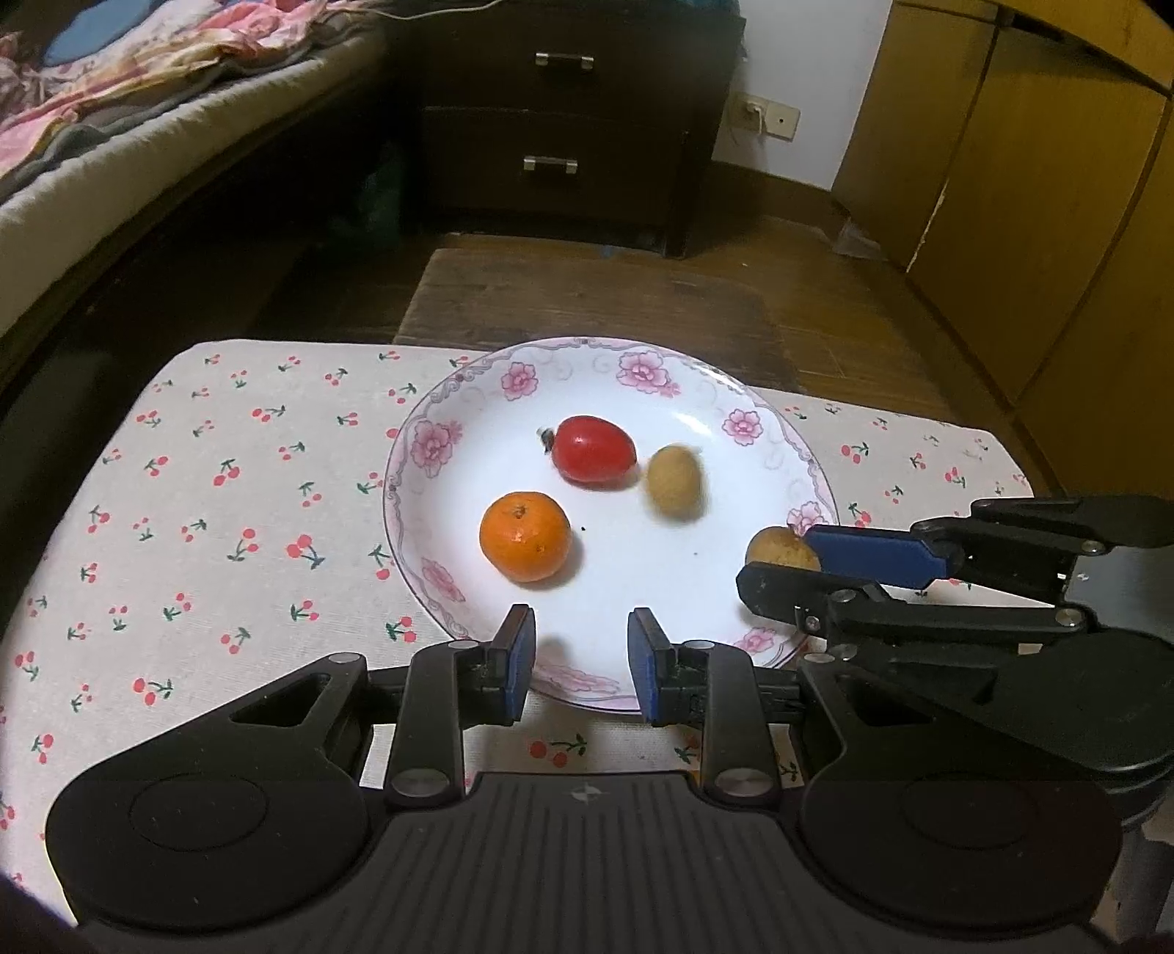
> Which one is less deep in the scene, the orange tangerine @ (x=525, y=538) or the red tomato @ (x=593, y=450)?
Checking the orange tangerine @ (x=525, y=538) against the red tomato @ (x=593, y=450), the one with less depth is the orange tangerine.
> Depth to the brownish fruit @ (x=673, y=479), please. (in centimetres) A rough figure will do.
The brownish fruit @ (x=673, y=479) lies at roughly 22 cm from the camera.
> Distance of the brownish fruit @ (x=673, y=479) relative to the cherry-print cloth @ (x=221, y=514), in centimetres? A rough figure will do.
The cherry-print cloth @ (x=221, y=514) and the brownish fruit @ (x=673, y=479) are 20 cm apart.
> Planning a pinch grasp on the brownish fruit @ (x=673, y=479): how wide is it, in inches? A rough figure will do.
In reality, the brownish fruit @ (x=673, y=479) is 1 in wide.
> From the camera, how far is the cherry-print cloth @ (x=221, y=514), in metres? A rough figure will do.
In this image, the depth of the cherry-print cloth @ (x=221, y=514) is roughly 0.21 m.
